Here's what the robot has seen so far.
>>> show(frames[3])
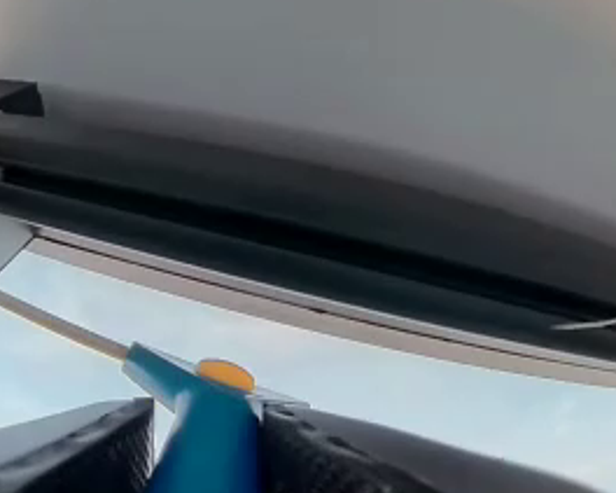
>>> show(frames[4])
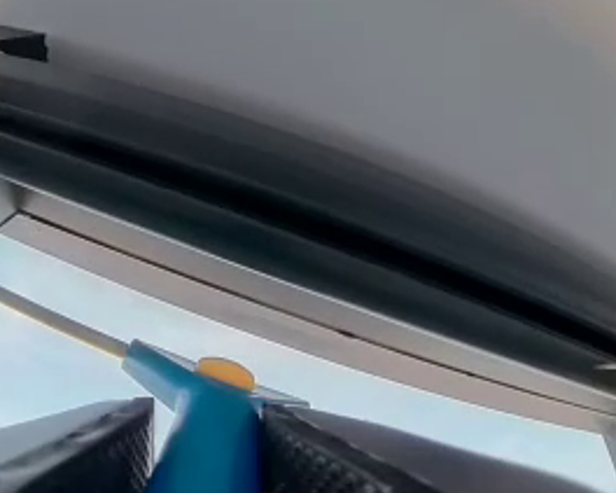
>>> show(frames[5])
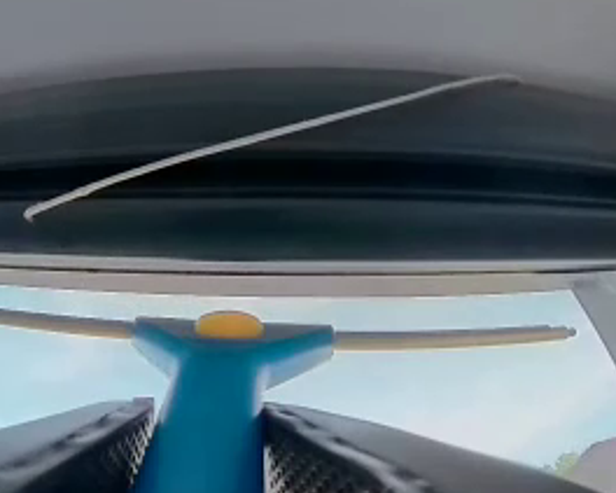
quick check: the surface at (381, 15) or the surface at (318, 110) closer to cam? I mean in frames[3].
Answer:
surface at (381, 15)
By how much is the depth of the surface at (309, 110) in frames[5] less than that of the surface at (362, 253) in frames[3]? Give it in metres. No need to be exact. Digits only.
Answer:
0.06
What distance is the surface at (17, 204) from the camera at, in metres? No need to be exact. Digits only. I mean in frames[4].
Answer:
0.18
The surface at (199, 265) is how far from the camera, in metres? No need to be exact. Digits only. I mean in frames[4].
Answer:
0.21
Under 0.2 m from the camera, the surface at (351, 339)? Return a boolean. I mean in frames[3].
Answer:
false
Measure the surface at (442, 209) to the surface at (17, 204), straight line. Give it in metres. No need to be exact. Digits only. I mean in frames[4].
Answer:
0.26
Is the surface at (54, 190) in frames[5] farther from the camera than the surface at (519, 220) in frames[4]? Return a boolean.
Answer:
false
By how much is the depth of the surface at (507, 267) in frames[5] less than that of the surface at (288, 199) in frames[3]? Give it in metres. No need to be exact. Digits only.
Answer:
0.06
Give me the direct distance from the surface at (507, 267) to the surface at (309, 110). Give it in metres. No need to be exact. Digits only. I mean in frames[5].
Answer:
0.10
